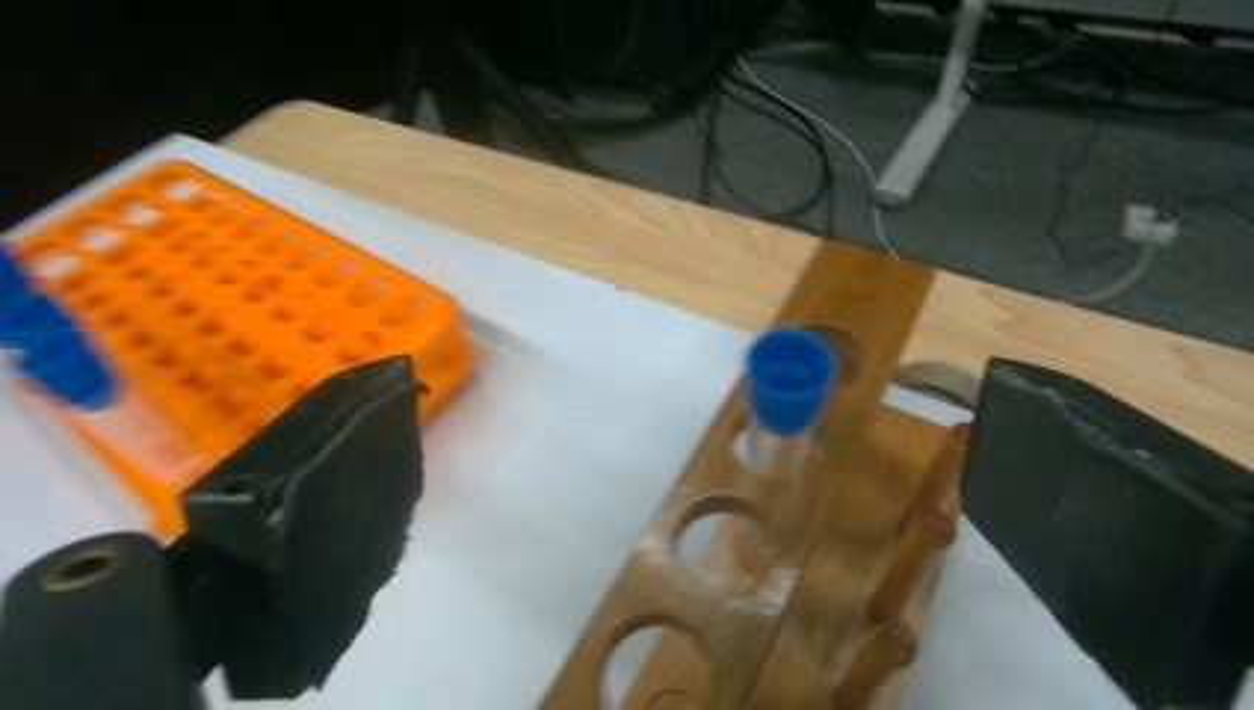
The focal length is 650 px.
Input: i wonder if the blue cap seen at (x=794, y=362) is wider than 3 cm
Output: No.
